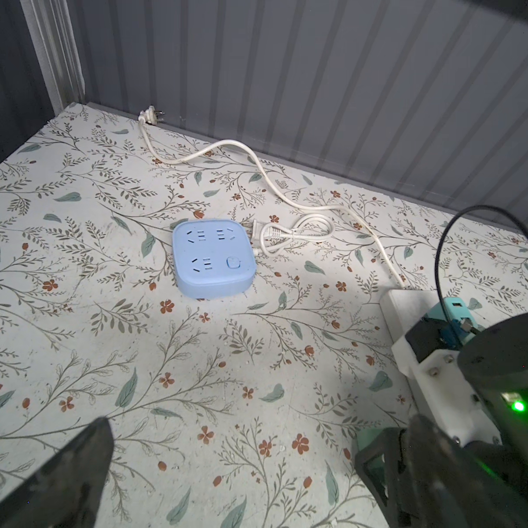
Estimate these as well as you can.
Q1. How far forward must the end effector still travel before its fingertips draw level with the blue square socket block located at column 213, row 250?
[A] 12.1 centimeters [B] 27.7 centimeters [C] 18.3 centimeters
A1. B

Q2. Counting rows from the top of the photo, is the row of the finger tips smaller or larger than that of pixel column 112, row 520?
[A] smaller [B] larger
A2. A

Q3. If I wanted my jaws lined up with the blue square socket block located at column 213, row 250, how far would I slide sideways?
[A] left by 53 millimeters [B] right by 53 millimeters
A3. A

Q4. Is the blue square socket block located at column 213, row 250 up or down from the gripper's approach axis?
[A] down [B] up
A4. A

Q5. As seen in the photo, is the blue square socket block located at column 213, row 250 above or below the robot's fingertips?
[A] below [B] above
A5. B

